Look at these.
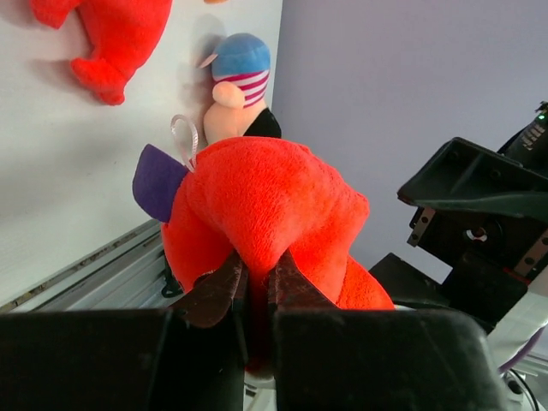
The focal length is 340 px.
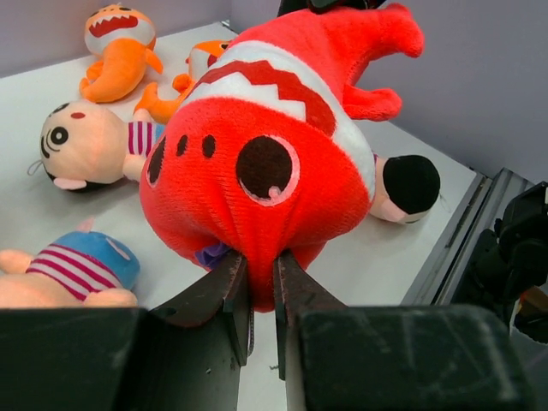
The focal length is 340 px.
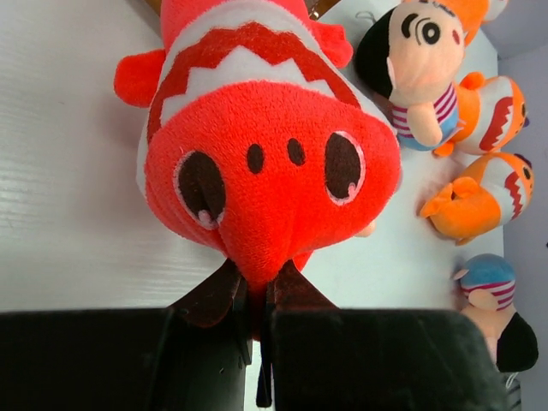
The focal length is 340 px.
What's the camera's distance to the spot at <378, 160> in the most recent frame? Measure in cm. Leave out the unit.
11.6
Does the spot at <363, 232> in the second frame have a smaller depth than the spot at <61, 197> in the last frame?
no
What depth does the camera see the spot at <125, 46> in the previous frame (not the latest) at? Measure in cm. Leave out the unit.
54.8
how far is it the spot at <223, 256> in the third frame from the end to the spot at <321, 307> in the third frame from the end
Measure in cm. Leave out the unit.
7.7
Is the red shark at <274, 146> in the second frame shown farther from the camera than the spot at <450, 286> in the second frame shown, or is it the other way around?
spot at <450, 286> in the second frame shown
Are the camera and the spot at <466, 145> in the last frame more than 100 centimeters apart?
no
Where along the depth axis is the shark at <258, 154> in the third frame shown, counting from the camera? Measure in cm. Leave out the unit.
9.5
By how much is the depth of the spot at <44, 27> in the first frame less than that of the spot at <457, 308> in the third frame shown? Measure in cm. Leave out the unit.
30.8
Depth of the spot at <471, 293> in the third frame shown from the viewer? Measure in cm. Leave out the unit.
48.7
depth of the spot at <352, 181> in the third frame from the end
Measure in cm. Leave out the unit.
71.8
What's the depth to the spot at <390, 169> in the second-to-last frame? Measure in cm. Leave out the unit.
45.8
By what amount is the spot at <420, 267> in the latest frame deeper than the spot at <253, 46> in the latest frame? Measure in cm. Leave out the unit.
35.4
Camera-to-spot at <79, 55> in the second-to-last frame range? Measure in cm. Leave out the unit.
62.9
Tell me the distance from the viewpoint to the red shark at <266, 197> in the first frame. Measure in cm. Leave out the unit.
12.5
